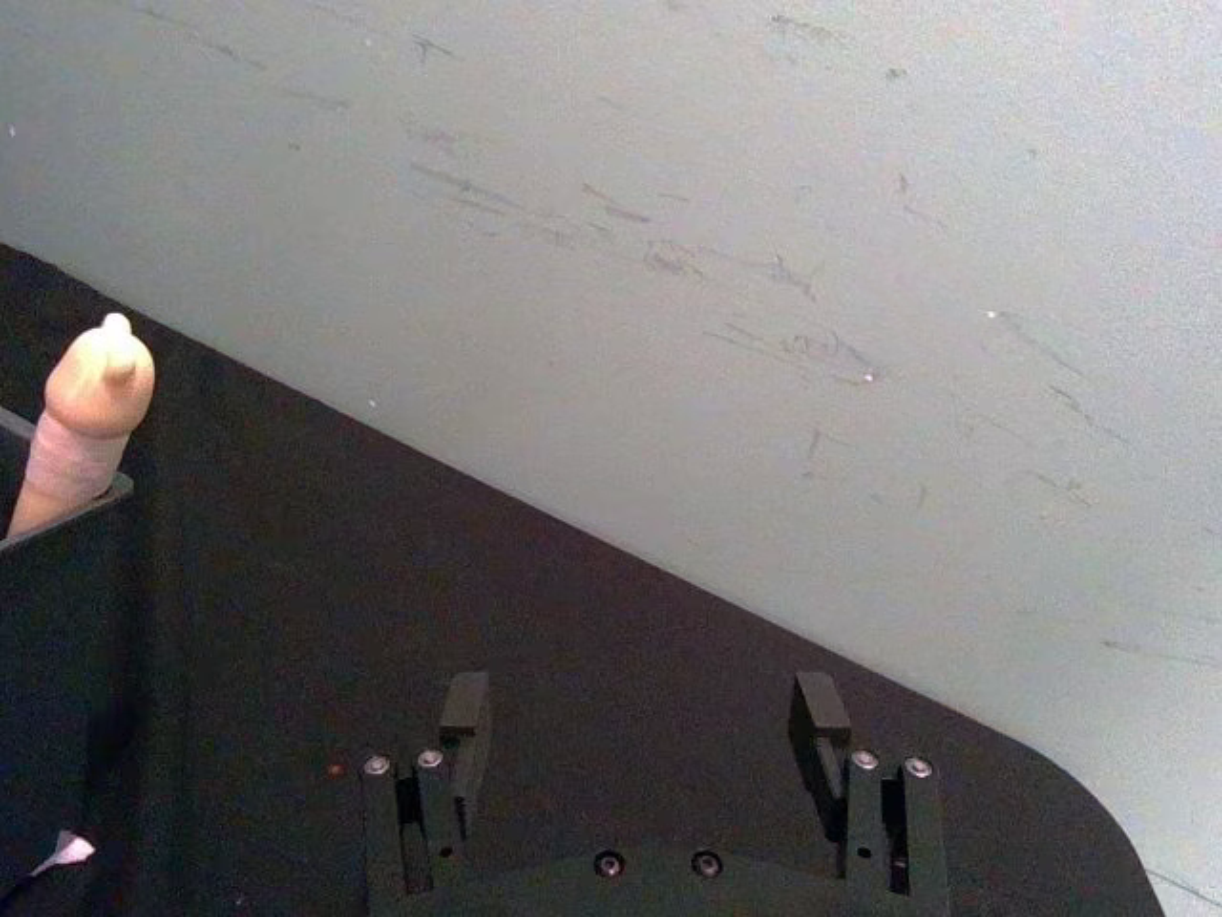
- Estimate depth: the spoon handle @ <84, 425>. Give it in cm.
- The spoon handle @ <84, 425> sits about 14.2 centimetres away.
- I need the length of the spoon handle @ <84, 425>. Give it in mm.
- Best guess, 45 millimetres.
